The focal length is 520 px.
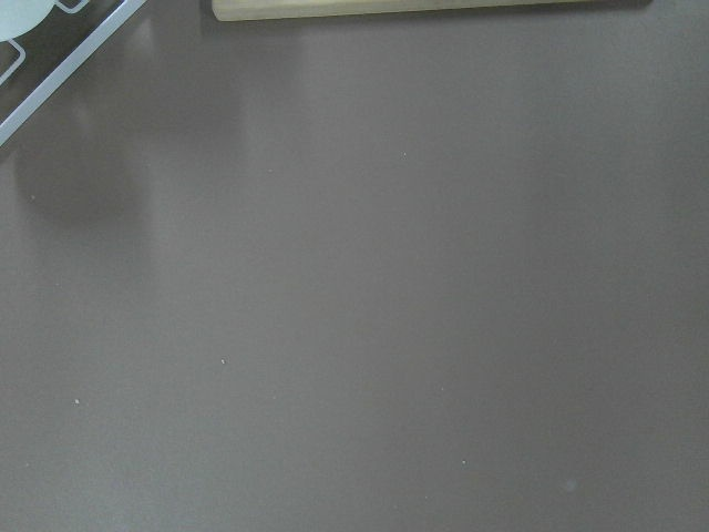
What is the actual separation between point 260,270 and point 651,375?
0.963ft

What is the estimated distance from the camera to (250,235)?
37.9cm

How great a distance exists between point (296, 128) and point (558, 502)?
13.06 inches

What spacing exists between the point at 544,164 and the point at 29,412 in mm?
419

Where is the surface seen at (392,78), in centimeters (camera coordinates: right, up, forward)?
(2.8, 14.2, 38.2)

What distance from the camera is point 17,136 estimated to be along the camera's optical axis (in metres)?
0.384

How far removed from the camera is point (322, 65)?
15.08 inches

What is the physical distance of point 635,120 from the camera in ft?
1.243

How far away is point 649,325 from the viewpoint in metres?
0.373

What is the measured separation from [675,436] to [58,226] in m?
0.476

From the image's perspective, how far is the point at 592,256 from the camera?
375mm

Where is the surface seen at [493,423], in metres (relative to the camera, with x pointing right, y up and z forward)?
(0.100, -0.112, 0.372)

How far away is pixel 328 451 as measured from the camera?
37.2 cm

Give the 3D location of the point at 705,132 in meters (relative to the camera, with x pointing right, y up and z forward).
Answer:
(0.258, 0.101, 0.378)

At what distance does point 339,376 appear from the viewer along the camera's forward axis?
37.4 cm

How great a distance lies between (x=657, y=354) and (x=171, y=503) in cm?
36.8

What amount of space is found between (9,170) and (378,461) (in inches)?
13.69

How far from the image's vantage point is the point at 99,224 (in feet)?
1.250
